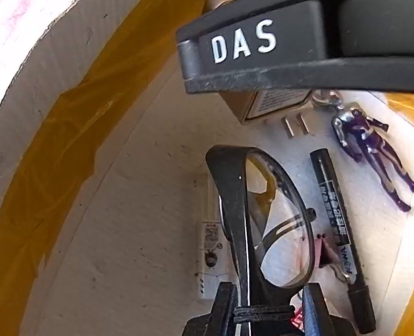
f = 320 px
nearer item, the black marker near (x=341, y=236) vs the cardboard box near (x=29, y=85)	The cardboard box.
measured depth of the purple figurine near (x=377, y=155)	21.5 cm.
the spot at (x=257, y=198) depth from viewpoint	13.1 cm.
